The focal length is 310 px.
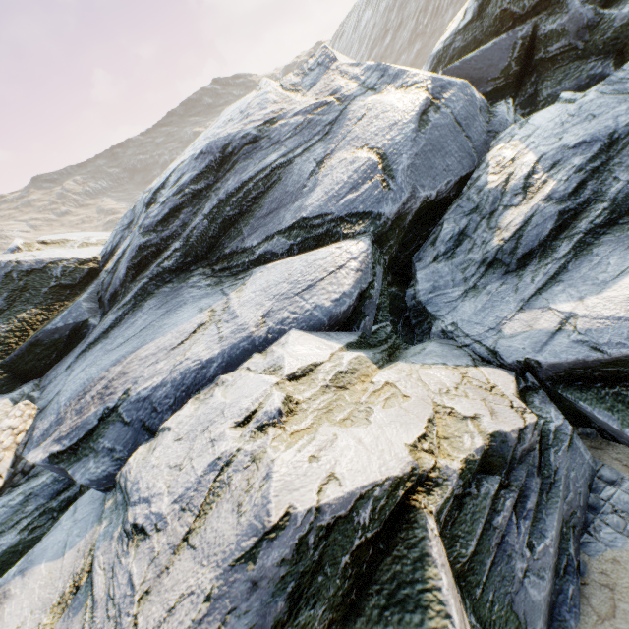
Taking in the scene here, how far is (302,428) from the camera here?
10.6 feet

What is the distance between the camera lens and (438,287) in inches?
257

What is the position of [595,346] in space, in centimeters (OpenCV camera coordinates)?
(361, 41, 405)

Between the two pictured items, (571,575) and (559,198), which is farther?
(559,198)

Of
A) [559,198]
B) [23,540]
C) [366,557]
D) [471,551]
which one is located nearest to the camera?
[366,557]

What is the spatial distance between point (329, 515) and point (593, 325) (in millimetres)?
4259

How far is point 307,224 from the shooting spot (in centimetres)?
732

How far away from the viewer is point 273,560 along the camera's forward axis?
219 centimetres

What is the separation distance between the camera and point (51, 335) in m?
10.5

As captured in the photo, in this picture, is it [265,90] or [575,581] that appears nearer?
[575,581]

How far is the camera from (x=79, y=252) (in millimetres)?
13312

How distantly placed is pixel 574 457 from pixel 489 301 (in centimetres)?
259

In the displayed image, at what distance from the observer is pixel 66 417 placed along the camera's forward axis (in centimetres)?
688

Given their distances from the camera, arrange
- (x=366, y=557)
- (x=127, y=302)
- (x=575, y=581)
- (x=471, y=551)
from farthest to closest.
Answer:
(x=127, y=302)
(x=575, y=581)
(x=471, y=551)
(x=366, y=557)

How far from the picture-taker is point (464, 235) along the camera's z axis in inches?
264

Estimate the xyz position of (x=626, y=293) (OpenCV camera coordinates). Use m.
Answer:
(4.15, -0.28, 4.18)

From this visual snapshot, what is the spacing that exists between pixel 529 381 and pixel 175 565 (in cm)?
503

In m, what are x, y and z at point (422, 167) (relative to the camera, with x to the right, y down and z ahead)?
(2.29, -3.13, 6.69)

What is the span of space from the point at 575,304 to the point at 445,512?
3.58 meters

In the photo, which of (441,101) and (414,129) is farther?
(441,101)

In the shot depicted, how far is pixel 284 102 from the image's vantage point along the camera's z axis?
35.7ft

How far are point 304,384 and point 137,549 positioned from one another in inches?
91.3

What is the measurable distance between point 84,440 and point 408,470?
244 inches
